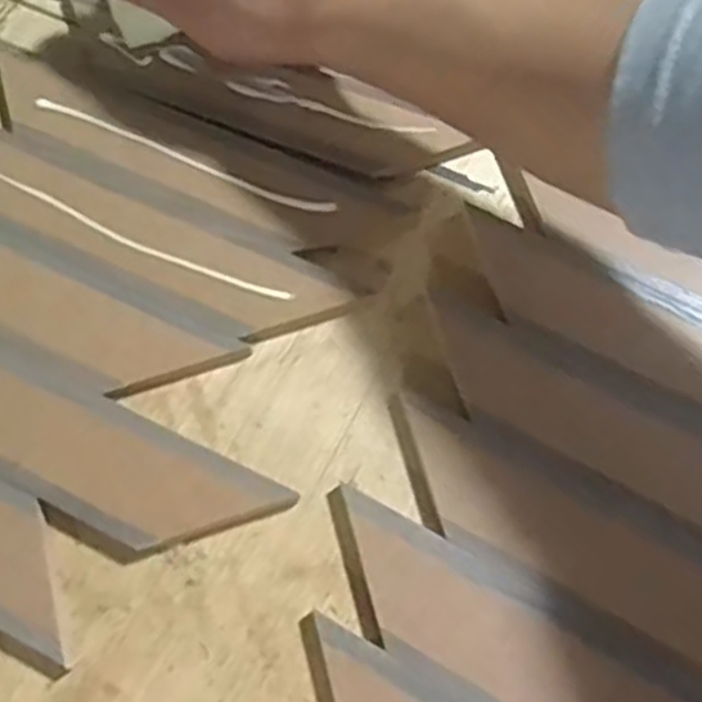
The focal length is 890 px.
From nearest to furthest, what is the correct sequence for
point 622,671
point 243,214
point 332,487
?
point 622,671, point 332,487, point 243,214

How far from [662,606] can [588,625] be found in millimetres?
29

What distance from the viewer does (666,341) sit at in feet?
1.188

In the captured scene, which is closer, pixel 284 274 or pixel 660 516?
pixel 660 516

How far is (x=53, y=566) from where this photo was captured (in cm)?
33.5

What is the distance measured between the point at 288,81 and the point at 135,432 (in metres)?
0.181

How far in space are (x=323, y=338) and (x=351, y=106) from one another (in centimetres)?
11.5

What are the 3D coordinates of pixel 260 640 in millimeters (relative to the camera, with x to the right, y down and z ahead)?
(-33, 105, 327)

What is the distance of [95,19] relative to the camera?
0.422 metres

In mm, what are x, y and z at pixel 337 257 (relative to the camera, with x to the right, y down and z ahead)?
(-6, -40, 382)

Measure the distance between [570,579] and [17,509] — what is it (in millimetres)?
207

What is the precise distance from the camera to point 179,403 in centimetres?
36.2

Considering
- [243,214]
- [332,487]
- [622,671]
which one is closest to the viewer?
[622,671]

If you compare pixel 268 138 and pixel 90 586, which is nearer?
pixel 90 586

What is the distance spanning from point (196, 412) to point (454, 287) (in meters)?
0.120

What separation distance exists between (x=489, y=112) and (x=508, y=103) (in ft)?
0.038

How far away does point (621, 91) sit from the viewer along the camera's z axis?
26.9 cm

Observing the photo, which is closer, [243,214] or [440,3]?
[440,3]

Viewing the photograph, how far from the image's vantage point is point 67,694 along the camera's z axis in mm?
320

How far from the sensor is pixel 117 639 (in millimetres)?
328

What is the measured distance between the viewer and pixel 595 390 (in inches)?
13.98

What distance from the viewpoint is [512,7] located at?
301 millimetres

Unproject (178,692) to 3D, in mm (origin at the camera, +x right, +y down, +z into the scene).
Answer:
(-61, 121, 321)
